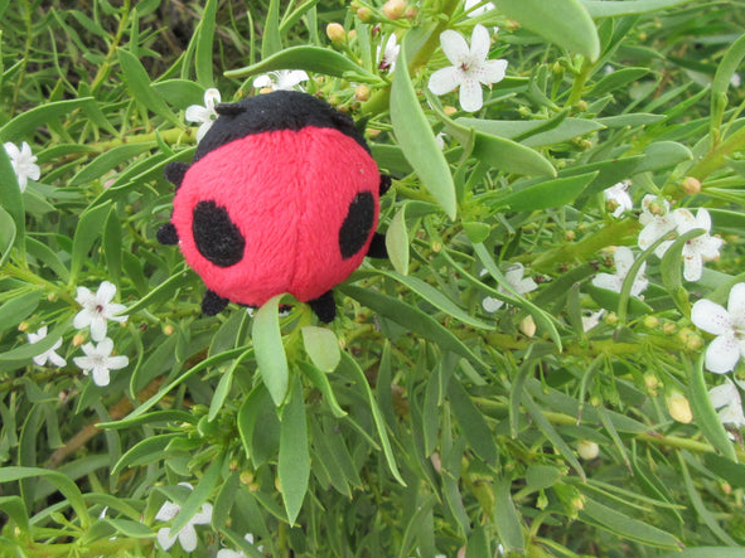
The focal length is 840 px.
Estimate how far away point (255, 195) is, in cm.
18.3
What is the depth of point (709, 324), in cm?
17.5
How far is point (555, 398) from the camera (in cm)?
24.2
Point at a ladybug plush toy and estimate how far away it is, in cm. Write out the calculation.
Location: (275, 202)
Opposite edges: (204, 313), (335, 111)
Apparent span = sqrt((335 - 204)^2 + (313 - 111)^2) = 241 px
Real span: about 5.4 cm
Depth = focal length * real span / apparent span = 840 * 5.4 / 241 = 18.8 cm
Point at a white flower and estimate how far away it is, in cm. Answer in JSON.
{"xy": [740, 331], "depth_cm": 17.6}
